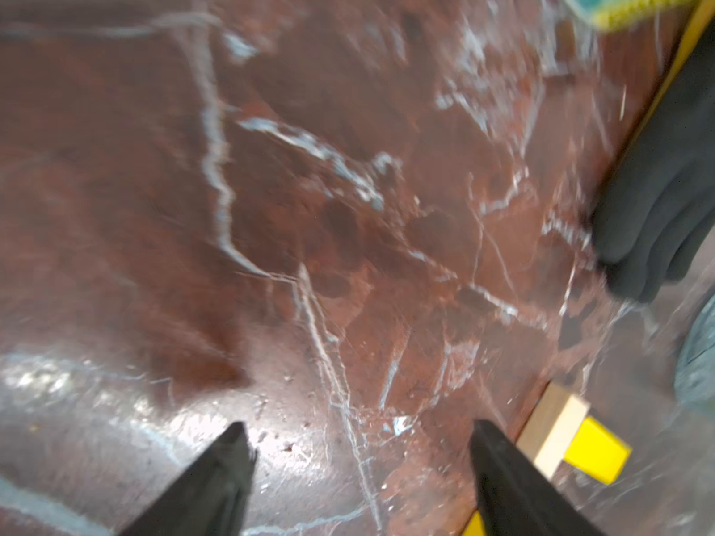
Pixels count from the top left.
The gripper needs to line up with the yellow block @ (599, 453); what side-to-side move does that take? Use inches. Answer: Right by 6.7 in
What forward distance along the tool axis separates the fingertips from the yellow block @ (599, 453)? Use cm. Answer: About 7.3 cm
